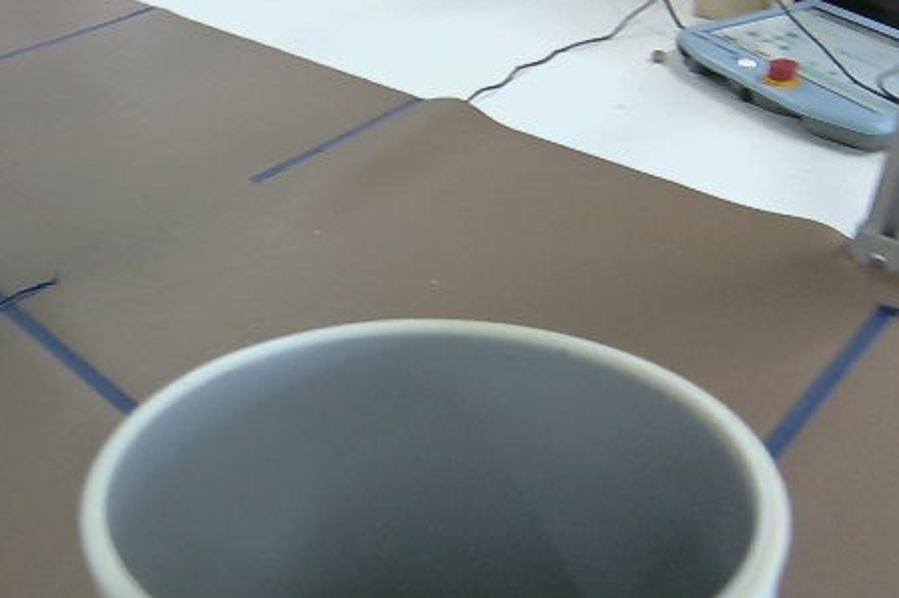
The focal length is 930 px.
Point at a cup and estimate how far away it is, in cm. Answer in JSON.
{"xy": [378, 516], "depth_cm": 14.2}
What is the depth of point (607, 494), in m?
0.131
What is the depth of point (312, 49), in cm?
119.4
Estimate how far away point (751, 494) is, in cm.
11.3
